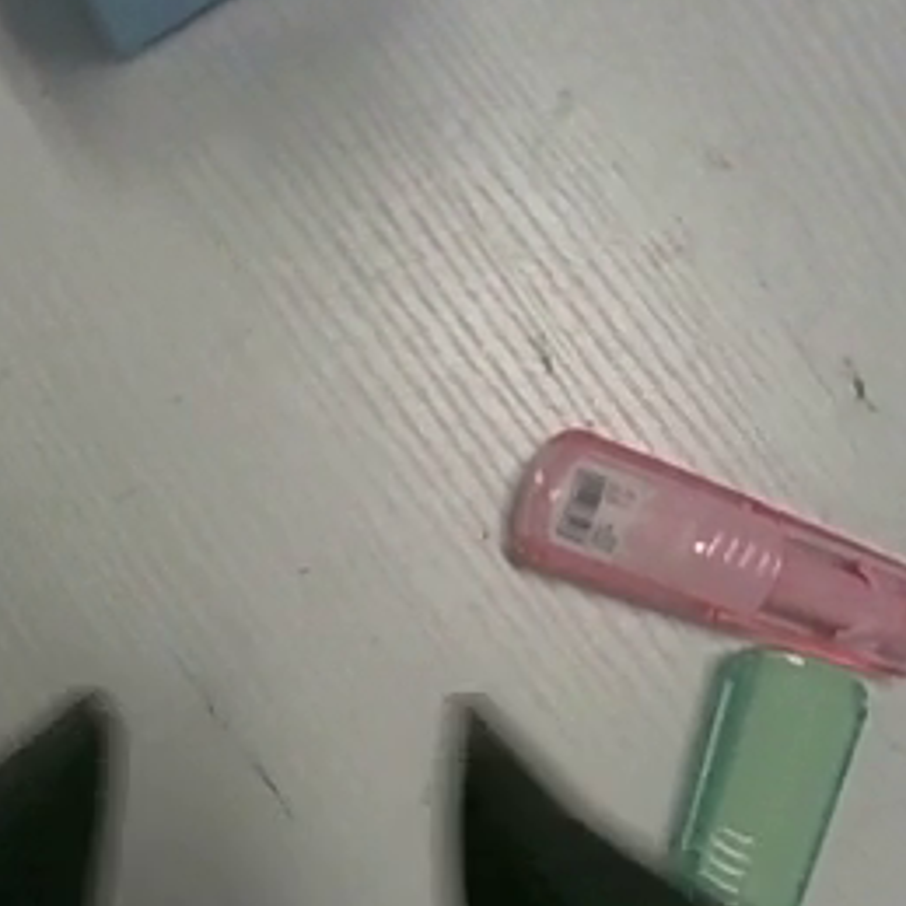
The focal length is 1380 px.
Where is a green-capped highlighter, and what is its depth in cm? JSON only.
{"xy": [788, 711], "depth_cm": 25.5}
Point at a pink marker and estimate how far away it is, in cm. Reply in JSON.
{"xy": [606, 519], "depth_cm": 25.2}
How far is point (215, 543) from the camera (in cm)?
26.6
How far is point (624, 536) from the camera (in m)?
0.25
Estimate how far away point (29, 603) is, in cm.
26.6
